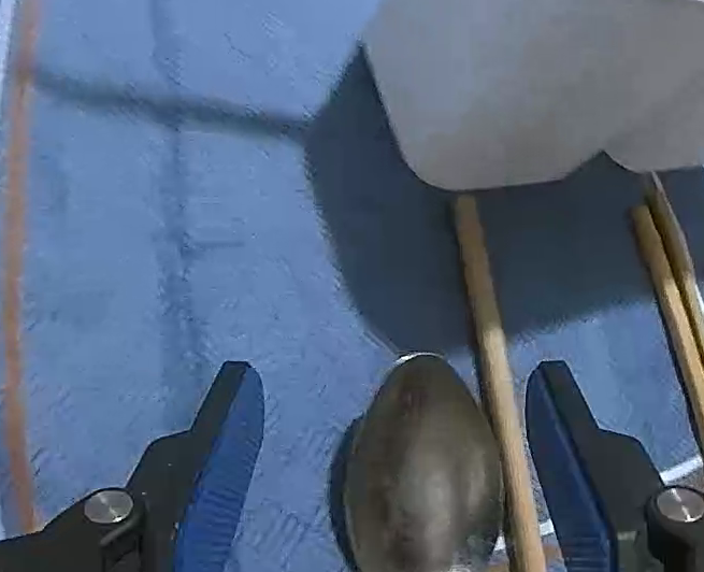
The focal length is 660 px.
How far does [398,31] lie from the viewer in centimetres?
16.8

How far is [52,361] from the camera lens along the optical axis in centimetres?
12.9

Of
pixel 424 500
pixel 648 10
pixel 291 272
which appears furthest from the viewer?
pixel 291 272

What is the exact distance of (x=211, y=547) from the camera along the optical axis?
0.294 feet

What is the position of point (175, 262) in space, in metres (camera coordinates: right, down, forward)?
(-0.040, -0.005, 0.148)

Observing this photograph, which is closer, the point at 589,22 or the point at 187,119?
the point at 589,22

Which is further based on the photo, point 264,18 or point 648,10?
point 264,18

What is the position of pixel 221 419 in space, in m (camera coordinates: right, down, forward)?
(-0.021, 0.022, 0.104)

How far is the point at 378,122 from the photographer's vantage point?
0.19m

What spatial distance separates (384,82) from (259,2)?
4.8 cm

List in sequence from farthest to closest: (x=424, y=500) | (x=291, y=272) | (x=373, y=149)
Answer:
(x=373, y=149) > (x=291, y=272) > (x=424, y=500)

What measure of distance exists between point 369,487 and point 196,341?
0.05 m

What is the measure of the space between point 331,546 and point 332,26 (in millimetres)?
150

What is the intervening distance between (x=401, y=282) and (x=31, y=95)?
0.350ft

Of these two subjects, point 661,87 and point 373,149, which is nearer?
point 661,87

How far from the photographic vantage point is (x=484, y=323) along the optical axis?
0.17 meters

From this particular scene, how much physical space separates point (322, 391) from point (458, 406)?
31 millimetres

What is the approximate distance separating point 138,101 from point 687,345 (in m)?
0.18

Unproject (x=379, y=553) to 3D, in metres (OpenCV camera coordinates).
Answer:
(0.005, 0.057, 0.132)

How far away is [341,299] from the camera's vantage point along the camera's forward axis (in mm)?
161

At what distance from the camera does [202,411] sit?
107 millimetres

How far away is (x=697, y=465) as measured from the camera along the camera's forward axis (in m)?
0.18

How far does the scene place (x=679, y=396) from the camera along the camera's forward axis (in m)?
0.19
